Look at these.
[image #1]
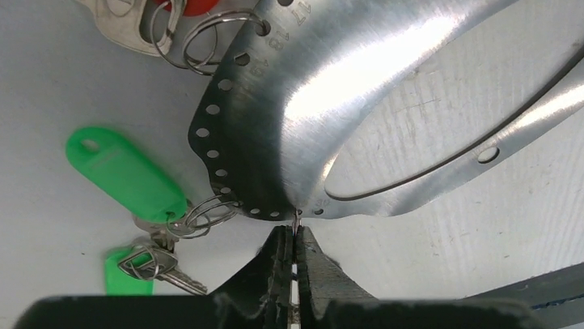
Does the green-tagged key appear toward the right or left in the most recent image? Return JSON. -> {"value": "left"}
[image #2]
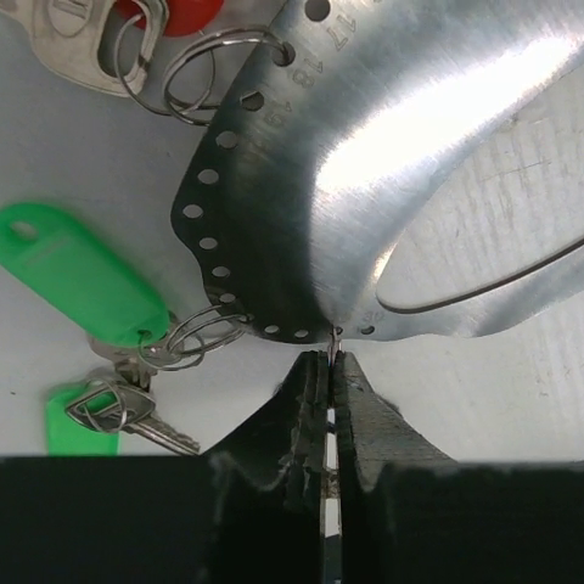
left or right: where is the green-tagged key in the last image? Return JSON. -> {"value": "left"}
